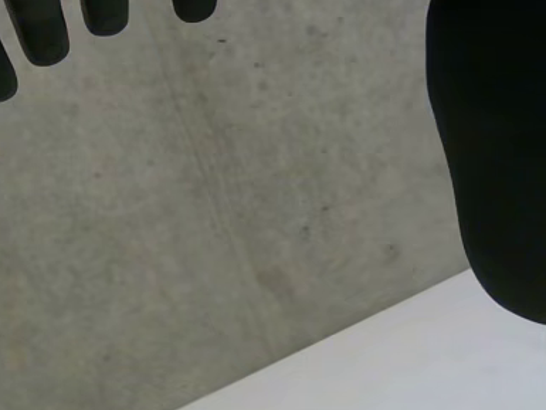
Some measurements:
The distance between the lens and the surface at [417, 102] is 83 centimeters.
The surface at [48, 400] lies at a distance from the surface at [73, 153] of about 31 centimeters.
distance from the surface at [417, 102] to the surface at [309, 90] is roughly 17 centimeters
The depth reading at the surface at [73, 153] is 66 centimeters.
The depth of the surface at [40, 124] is 65 centimeters.
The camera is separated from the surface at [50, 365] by 65 centimeters.
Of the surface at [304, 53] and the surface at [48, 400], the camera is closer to the surface at [48, 400].
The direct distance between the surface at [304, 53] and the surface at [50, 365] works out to 52 centimeters.
